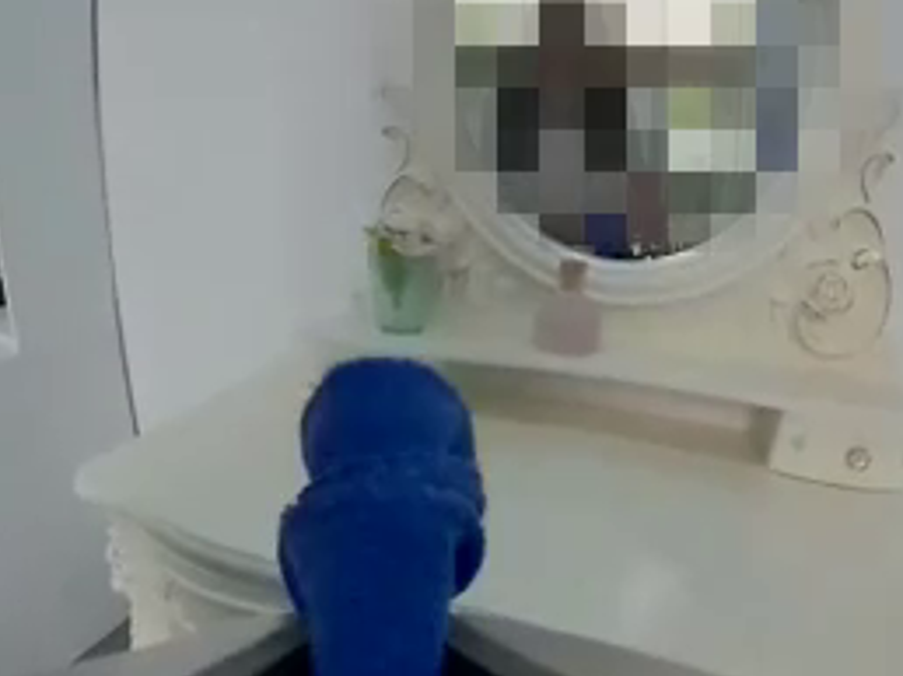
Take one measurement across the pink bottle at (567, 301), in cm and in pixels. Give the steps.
Real span ≈ 10.8 cm
Edge pixels: (567, 260), (567, 355)
Span in pixels = 355 - 260 = 95 px
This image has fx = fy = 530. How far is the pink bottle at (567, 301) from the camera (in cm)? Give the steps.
Distance from the camera = focal length × real span / span in pixels = 530 × 10.8 / 95 = 60.3 cm
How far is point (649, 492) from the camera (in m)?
0.48
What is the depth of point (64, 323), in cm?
100.1
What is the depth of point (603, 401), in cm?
64.8
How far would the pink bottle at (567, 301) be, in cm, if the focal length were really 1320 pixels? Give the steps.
Distance from the camera = focal length × real span / span in pixels = 1320 × 10.8 / 95 = 150.1 cm
